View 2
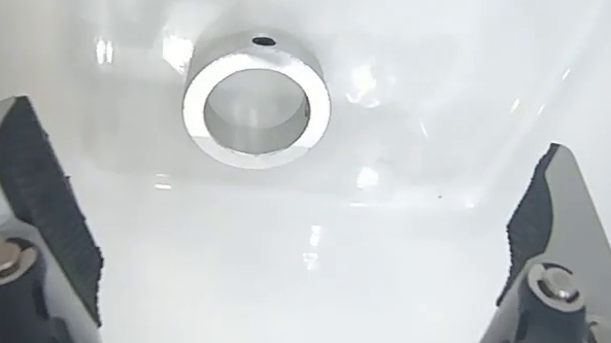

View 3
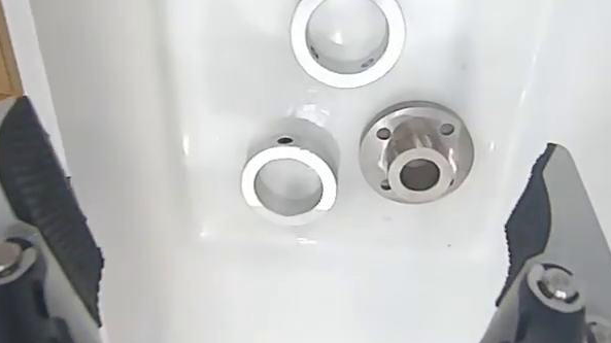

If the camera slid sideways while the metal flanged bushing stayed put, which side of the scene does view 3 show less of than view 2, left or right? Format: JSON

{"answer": "right"}

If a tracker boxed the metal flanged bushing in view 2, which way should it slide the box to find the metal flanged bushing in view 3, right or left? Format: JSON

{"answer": "right"}

